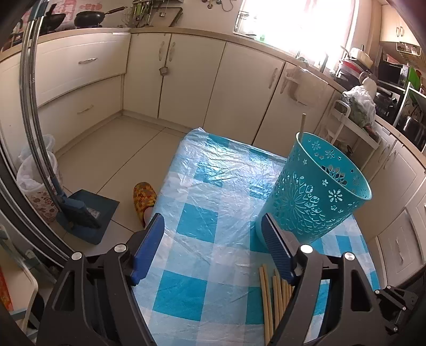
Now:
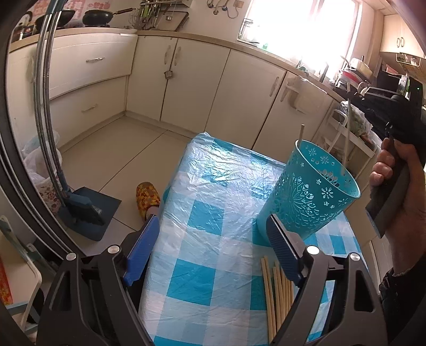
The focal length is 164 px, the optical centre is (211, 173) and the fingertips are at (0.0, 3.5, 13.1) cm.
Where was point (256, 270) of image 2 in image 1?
[253, 281]
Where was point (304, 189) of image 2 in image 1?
[308, 191]
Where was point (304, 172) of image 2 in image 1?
[307, 170]
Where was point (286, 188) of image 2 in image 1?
[286, 189]
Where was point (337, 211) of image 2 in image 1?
[346, 215]
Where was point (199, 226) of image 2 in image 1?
[189, 233]
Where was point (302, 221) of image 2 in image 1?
[305, 227]
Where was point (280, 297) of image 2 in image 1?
[279, 307]
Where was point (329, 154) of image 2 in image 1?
[334, 147]
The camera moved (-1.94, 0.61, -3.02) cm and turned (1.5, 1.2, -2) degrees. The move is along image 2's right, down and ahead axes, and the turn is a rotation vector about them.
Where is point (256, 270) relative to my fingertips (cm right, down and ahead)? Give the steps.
Match in image 1: (253, 281)
Lens distortion: too large to triangulate
Depth by eye ≈ 20.9 cm
Right of the camera ≈ 6.8 cm
Down from the camera ≈ 14.7 cm
From the fingertips = (right, down, depth) - fingertips = (6.8, 14.7, 20.9) - (0.0, 3.5, 13.1) = (6.8, 11.2, 7.8) cm
If I closed now, would that point be between the fingertips? no
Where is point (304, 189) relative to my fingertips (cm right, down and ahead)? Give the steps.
Match in image 1: (308, 191)
Lens distortion: too large to triangulate
Depth by eye ≈ 17.8 cm
Right of the camera ≈ 11.5 cm
Down from the camera ≈ 2.0 cm
From the fingertips = (right, down, depth) - fingertips = (11.5, 2.0, 17.8) - (0.0, 3.5, 13.1) = (11.5, -1.5, 4.7) cm
If I closed now, would that point be between the fingertips? no
